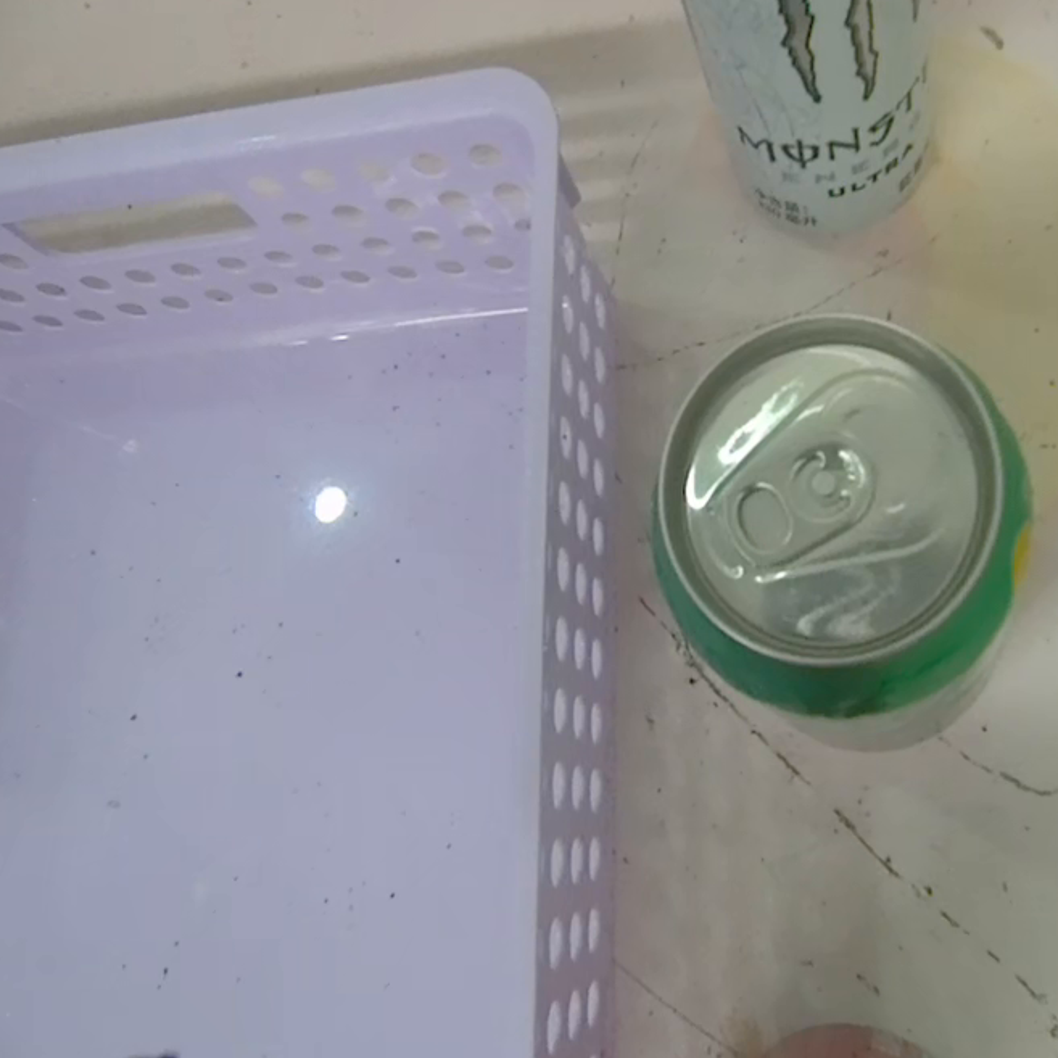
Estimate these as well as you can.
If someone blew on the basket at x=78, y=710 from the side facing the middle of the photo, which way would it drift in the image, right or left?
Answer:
left
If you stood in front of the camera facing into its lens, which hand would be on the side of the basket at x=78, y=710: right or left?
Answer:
right
